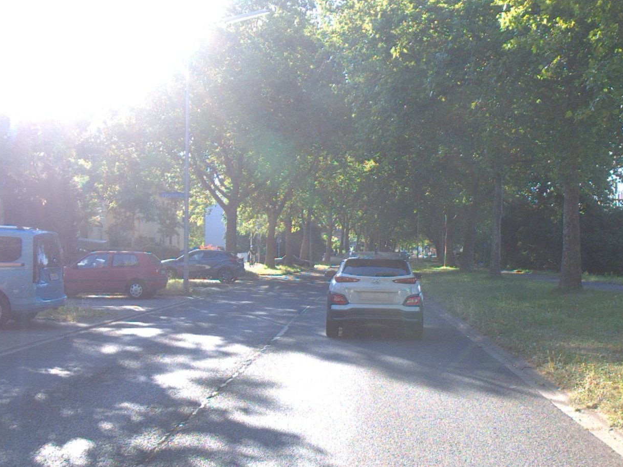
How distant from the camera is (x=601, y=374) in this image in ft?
31.2

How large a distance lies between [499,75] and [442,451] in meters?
14.1

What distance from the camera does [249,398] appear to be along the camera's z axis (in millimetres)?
8929

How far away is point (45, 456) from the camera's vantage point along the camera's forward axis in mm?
6292

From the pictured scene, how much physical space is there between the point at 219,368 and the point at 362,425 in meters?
4.06

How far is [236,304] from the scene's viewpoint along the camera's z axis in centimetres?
2486

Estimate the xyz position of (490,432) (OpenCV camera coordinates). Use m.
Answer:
(1.57, 1.68, 7.19)

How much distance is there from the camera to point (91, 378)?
10.4 meters

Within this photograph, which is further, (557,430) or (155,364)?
(155,364)

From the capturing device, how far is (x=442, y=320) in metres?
19.9

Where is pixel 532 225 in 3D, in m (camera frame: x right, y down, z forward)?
(17.73, -0.67, 65.61)

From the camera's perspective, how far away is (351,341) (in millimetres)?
14789

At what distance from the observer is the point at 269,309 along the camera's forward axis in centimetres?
2292

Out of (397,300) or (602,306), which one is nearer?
(397,300)

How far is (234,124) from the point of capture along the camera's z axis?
145 feet

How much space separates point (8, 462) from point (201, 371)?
473 centimetres

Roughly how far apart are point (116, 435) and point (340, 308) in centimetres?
773

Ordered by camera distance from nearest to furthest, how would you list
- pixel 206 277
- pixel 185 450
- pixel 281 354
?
1. pixel 185 450
2. pixel 281 354
3. pixel 206 277

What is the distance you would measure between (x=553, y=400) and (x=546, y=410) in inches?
26.9

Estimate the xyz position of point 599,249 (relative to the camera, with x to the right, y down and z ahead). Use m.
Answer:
(21.94, 1.17, 62.04)

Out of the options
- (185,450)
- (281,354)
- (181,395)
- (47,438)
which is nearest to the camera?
(185,450)

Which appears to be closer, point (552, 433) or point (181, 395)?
point (552, 433)

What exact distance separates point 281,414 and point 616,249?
188 ft
